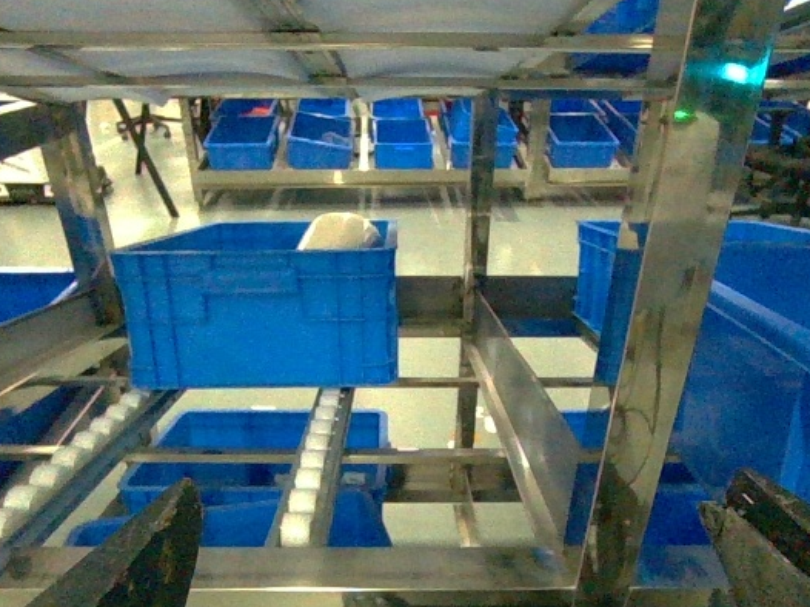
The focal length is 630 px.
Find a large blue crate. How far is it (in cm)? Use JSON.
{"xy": [230, 308], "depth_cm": 69.3}
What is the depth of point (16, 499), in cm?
52.4
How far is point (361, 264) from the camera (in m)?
0.680
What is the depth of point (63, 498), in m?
0.556
